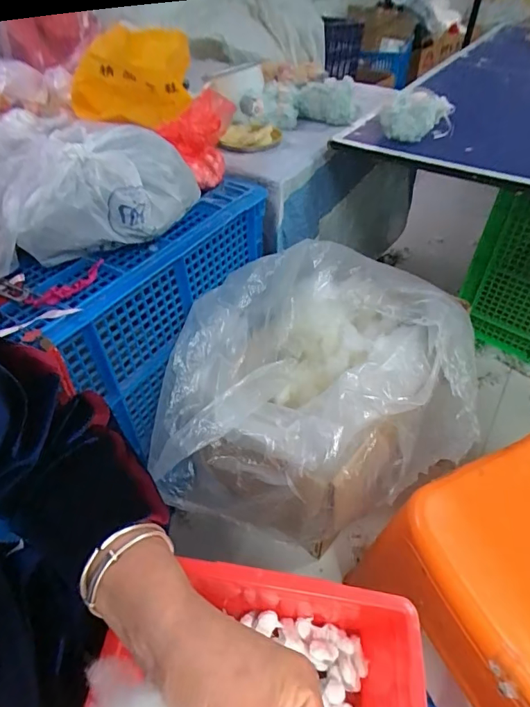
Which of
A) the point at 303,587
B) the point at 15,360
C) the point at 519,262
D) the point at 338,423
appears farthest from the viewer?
the point at 519,262

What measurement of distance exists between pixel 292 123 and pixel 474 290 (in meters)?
0.682

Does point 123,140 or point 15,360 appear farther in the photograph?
point 123,140

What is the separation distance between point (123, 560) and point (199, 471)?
0.364 m

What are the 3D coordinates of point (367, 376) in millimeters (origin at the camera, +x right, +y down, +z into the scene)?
(158, 36, 674)

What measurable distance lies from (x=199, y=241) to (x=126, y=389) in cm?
24.1

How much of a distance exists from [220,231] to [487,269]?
0.796m

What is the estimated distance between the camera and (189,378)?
2.065 ft

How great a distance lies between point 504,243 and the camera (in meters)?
1.066

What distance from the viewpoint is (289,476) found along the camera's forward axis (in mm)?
610

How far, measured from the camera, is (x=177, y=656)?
0.760ft

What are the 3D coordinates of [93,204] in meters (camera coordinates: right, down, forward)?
(-0.206, -0.179, 0.524)

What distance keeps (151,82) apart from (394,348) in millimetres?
604

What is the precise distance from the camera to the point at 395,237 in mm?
1500

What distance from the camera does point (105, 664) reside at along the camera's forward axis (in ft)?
0.874

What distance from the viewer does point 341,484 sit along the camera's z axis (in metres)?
0.619

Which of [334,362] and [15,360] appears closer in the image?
[15,360]

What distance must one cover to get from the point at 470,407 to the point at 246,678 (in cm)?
57.5

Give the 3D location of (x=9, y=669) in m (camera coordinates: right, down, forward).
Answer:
(-0.200, 0.247, 0.341)

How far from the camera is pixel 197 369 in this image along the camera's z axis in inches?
25.07

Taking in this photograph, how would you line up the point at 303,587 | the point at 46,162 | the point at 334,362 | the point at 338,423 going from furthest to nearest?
the point at 334,362
the point at 338,423
the point at 46,162
the point at 303,587

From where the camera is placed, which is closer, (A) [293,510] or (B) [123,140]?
(B) [123,140]

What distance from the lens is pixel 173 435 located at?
60.6 centimetres
